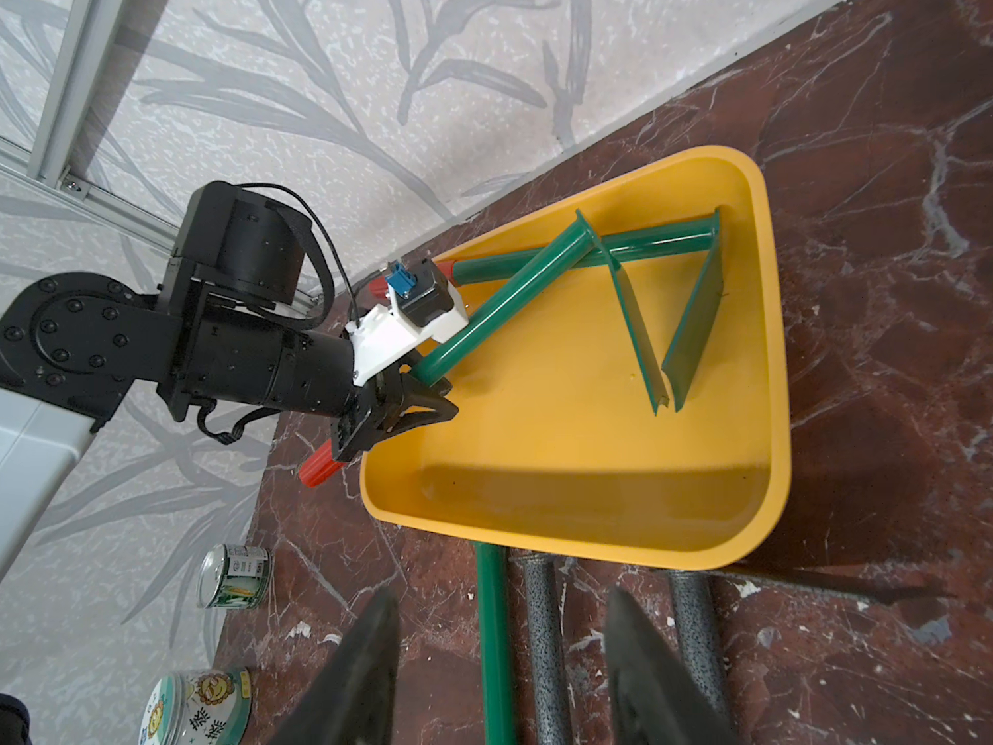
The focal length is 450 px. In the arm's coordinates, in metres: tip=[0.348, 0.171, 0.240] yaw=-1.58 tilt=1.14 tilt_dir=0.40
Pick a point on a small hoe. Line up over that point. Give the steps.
Small hoe: at (516, 295)
Spot straight below the gripper: (777, 619)
Gap right in the image ≈ -0.099 m
Gap up in the image ≈ 0.196 m
Image right, in the arm's axes = (cos(yaw), sin(yaw)) = (cos(-1.58), sin(-1.58)) = (-0.009, -1.000)
Image up, in the arm's axes = (-sin(yaw), cos(yaw)) = (1.000, -0.009)
Move = gap right × image right + gap up × image up = -0.099 × (-0.009, -1.000) + 0.196 × (1.000, -0.009) = (0.197, 0.097) m
New position = tip + move = (0.348, 0.171) + (0.197, 0.097) = (0.545, 0.268) m
Distance to move = √(0.197² + 0.097²) = 0.220 m
Lined up already (within 0.02 m)? 0.220 ≥ 0.02, so no
